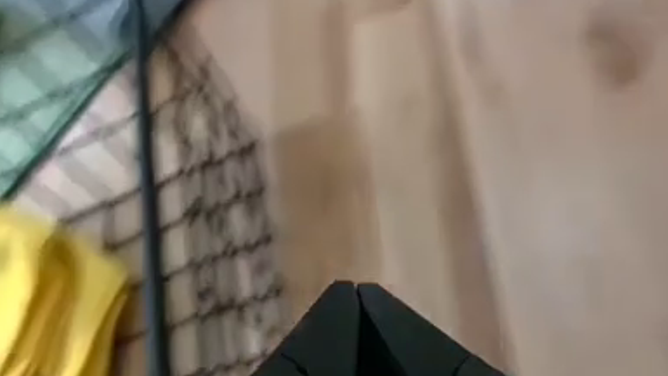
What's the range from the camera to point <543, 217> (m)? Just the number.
0.216
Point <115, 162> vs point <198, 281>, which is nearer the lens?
point <198, 281>
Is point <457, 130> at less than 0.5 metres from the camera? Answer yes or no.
Yes.
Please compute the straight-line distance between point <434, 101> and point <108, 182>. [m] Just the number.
0.180
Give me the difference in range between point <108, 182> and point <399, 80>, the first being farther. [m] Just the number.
0.042
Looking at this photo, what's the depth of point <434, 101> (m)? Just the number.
0.253
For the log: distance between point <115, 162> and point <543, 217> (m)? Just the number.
0.224
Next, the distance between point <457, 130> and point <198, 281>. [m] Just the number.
0.135
